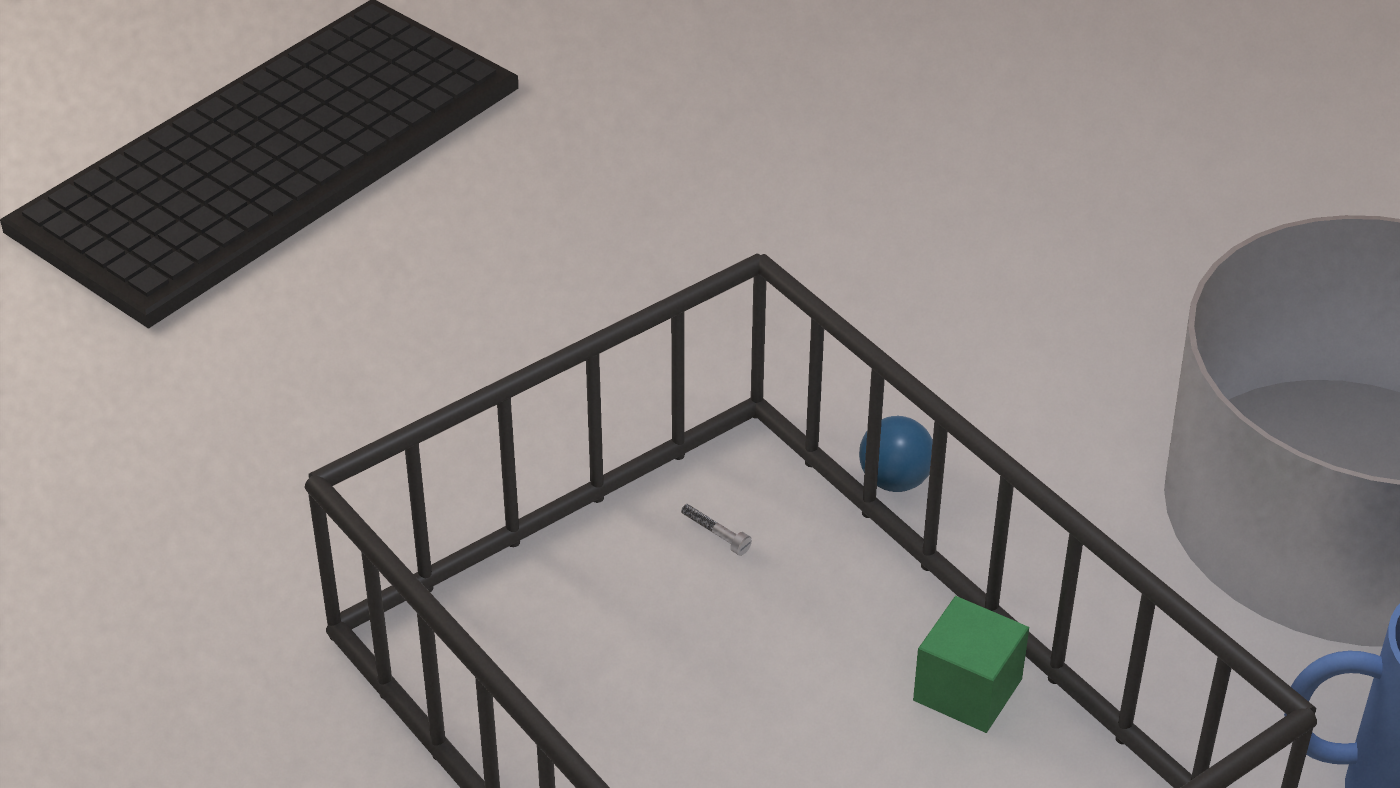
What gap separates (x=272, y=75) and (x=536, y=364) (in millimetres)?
426

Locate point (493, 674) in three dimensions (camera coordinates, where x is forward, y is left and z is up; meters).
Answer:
(1.076, 0.089, -0.121)

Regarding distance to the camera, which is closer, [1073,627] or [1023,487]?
[1023,487]

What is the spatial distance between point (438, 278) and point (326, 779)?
1.194 feet

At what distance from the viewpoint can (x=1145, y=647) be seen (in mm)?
1146

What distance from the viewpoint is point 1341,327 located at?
135.0cm

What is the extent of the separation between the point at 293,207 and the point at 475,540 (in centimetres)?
28.4

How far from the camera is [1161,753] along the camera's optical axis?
3.850 ft

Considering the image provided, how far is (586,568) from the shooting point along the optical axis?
127.5cm

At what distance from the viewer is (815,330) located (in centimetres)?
126.4

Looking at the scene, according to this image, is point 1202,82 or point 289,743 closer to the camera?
point 289,743

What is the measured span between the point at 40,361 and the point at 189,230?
119 millimetres

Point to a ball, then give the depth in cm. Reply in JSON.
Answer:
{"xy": [901, 454], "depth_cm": 128.9}

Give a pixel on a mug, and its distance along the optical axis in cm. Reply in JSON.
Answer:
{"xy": [1379, 718], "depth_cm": 111.8}

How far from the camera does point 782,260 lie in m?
1.454

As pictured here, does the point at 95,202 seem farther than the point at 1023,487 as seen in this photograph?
Yes

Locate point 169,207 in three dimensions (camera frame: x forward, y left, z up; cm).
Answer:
(146.1, 31.0, 10.9)

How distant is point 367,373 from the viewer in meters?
1.382

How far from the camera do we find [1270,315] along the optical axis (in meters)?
1.335
